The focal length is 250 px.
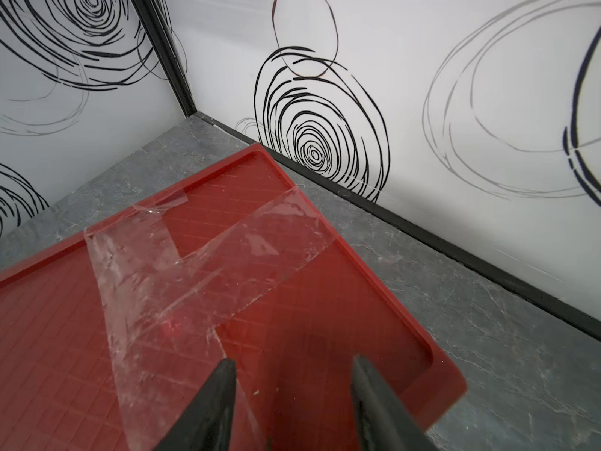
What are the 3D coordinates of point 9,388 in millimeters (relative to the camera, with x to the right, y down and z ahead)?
(-135, 71, 113)

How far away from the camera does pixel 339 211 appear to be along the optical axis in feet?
1.433

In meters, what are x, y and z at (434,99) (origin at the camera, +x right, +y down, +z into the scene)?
(0.163, -0.144, 0.312)

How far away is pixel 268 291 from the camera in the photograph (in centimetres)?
12.9

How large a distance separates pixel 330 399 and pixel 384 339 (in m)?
0.032

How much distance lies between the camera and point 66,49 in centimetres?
48.6

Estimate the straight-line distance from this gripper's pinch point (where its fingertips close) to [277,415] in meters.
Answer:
0.022

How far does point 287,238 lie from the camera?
145 mm

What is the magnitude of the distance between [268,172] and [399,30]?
0.247 metres

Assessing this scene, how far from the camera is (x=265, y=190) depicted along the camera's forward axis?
168 mm

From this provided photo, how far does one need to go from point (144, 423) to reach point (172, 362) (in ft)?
0.072

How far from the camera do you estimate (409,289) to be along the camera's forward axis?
13.81 inches

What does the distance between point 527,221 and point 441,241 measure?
109 mm

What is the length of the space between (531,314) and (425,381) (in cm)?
32.8

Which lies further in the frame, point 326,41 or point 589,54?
point 326,41

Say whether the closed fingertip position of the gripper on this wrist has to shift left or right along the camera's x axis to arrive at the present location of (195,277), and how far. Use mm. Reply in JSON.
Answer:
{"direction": "left", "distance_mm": 56}

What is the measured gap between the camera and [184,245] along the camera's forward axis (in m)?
0.149

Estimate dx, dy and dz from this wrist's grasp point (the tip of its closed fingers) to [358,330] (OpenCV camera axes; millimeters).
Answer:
(28, -6, 19)

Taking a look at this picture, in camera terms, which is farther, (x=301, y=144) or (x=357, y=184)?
(x=301, y=144)

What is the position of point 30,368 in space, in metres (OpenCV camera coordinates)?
(-0.130, 0.064, 0.118)

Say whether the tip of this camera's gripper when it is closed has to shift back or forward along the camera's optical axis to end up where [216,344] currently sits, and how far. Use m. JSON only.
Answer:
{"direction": "forward", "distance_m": 0.021}

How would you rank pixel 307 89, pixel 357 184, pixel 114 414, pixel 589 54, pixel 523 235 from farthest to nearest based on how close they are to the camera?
pixel 357 184
pixel 307 89
pixel 523 235
pixel 589 54
pixel 114 414

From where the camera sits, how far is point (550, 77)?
237 mm

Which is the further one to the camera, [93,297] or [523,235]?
[523,235]

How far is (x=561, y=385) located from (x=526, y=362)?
0.032 meters

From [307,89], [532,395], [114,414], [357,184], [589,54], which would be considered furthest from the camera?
[357,184]

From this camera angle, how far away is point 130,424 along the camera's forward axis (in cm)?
10.1
